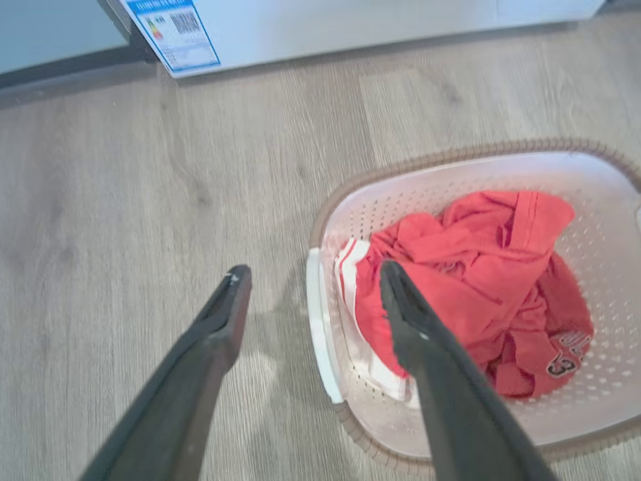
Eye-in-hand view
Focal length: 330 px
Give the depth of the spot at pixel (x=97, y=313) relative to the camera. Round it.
Approx. 42 cm.
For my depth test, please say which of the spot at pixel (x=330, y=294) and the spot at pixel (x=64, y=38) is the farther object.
The spot at pixel (x=64, y=38).
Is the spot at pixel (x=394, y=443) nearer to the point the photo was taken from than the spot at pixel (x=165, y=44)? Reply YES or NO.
YES.
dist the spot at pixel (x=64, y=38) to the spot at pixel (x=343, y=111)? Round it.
Approx. 35 cm.
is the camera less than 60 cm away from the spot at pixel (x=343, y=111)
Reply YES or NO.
YES.
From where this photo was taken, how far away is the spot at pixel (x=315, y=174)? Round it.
Approx. 44 cm.
